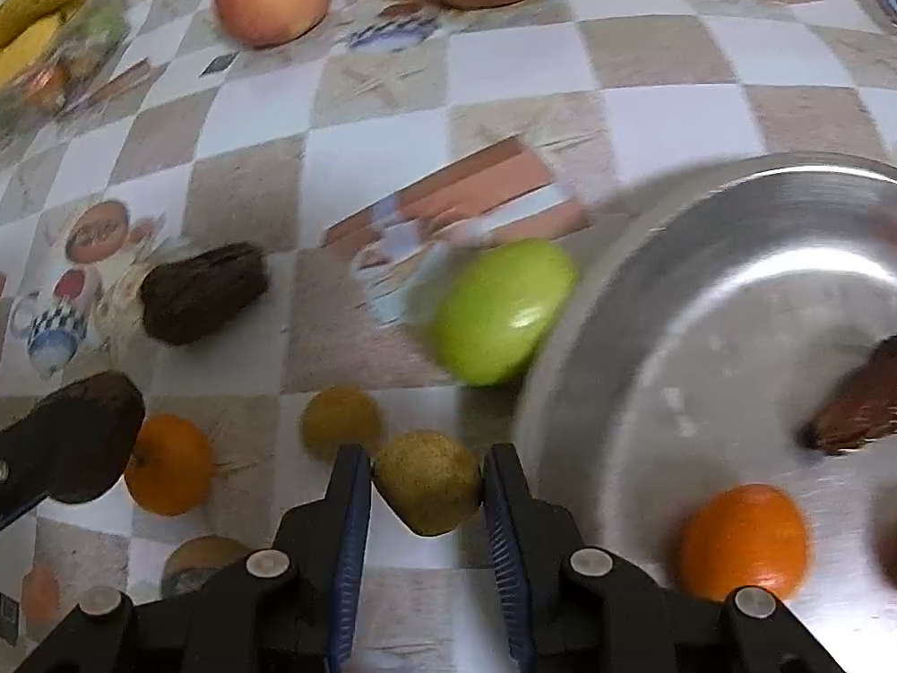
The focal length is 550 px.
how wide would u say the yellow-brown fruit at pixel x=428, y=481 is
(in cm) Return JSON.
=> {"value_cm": 2.3}
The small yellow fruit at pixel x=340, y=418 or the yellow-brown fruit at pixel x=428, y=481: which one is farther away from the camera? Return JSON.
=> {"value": "small yellow fruit"}
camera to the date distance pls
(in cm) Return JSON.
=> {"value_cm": 12.1}
